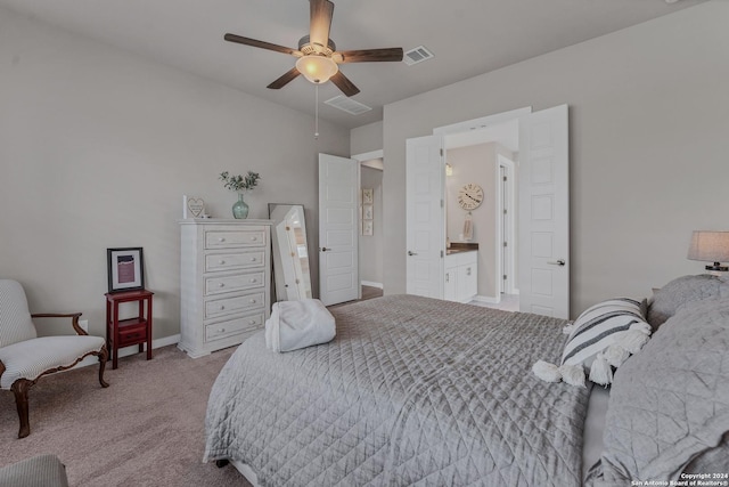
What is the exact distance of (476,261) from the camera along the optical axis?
18.9 ft

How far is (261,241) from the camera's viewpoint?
3752 millimetres

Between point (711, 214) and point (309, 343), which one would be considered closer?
point (309, 343)

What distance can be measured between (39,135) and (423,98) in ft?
12.5

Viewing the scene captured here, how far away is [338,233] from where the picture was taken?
5.19 meters

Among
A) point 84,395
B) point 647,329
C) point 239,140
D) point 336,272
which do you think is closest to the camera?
point 647,329

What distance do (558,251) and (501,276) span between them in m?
3.14

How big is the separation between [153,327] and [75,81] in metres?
2.38

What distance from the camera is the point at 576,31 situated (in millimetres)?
2873

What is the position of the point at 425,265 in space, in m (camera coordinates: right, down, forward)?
(0.75, 0.27, 4.09)

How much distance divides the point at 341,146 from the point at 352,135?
33cm

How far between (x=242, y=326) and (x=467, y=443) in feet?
10.3

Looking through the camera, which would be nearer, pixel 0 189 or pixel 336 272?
pixel 0 189

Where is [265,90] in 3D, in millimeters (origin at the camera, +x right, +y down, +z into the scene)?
(-1212, -1877, 4070)

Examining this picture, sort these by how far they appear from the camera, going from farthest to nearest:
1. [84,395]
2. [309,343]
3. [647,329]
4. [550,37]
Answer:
[550,37]
[84,395]
[309,343]
[647,329]

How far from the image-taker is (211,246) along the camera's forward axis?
10.9 feet

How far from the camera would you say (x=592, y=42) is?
299cm

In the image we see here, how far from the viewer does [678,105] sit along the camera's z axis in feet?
8.68

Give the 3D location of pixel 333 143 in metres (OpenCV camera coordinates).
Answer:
(-0.50, -1.61, 5.31)

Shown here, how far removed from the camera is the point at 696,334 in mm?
831

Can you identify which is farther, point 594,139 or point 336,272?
point 336,272

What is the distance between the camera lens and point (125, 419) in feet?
7.01

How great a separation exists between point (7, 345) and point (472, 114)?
4.53 metres
